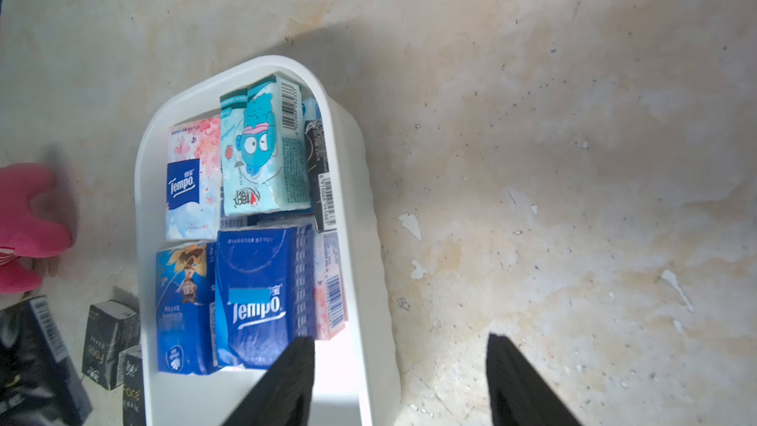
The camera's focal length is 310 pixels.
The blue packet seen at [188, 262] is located 15.6 cm from the end effector's fingertips.
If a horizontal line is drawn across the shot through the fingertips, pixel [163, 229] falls above it.
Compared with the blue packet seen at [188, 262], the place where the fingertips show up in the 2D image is lower.
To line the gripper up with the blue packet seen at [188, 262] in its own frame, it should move 12.5 cm to the left and 3.9 cm down.
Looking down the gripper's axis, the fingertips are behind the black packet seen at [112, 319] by 13.4 cm.
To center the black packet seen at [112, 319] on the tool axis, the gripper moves 25.6 cm to the left and 14.5 cm down.
